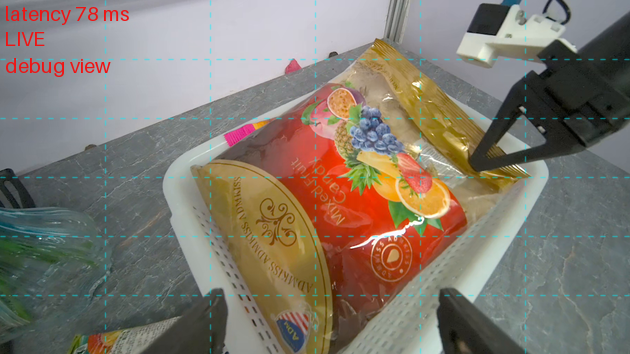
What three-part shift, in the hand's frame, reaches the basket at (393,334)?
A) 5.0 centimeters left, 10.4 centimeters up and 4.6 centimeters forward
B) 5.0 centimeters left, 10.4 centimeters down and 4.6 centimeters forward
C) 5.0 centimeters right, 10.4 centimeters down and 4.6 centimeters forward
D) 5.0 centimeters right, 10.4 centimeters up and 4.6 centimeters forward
C

